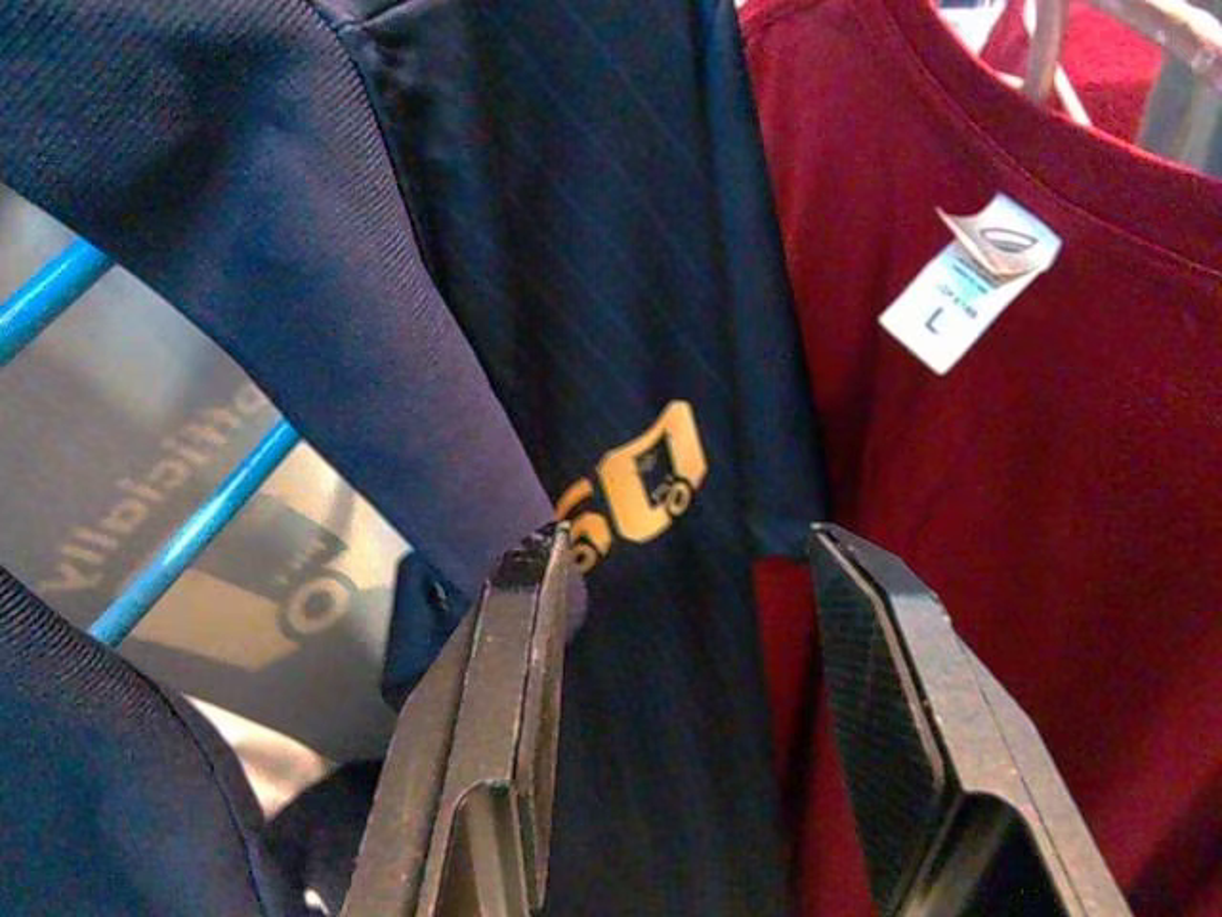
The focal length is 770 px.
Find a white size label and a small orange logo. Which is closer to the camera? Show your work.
White size label: pixel (967, 276), depth ≈ 24.9 cm
Small orange logo: pixel (638, 490), depth ≈ 28.1 cm
Comparison: 24.9 < 28.1
Answer: white size label
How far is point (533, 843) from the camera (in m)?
0.068
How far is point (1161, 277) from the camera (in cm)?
21.0
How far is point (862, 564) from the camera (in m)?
0.096
